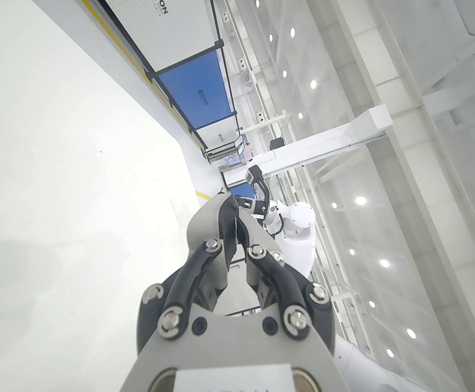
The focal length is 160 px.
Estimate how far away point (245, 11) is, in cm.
440.2
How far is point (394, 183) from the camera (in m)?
2.636
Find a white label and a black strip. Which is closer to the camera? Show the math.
White label: at (264, 377), depth ≈ 4.8 cm
Black strip: at (192, 57), depth ≈ 181.6 cm
Depths: 4.8 < 181.6
Closer: white label
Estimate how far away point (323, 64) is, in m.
3.204
